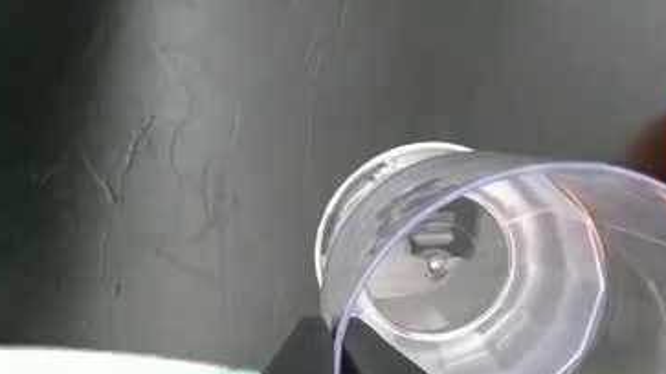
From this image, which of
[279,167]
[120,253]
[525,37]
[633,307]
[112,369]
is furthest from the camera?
[525,37]

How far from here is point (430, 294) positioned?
16.1 centimetres

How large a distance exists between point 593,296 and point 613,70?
183 mm

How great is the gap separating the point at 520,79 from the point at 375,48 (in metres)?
0.068

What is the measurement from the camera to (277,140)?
10.37 inches

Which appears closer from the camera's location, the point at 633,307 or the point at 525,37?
the point at 633,307

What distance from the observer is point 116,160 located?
25.2 cm

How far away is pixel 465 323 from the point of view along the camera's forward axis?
15.8cm

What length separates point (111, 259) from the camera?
23.4cm

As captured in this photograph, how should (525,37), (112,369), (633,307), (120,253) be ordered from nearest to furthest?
(633,307)
(112,369)
(120,253)
(525,37)

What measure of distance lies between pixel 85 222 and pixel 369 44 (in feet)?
0.499

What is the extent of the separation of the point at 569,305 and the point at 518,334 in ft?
0.048

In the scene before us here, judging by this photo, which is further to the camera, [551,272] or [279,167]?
[279,167]

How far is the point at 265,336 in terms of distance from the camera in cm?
22.9

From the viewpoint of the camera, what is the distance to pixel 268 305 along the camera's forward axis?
0.234m

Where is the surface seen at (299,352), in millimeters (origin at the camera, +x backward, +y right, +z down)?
(-85, -5, 24)

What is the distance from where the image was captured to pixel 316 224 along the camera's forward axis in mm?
250

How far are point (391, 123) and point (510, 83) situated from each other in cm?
6.0

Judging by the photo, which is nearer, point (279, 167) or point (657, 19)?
point (279, 167)

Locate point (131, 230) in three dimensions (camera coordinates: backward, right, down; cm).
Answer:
(-24.0, -8.4, 1.8)

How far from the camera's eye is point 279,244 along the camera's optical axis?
0.245 meters

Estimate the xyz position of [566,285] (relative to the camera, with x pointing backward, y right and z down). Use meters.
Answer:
(-0.150, 0.057, 0.025)

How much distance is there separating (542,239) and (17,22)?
25.1 centimetres
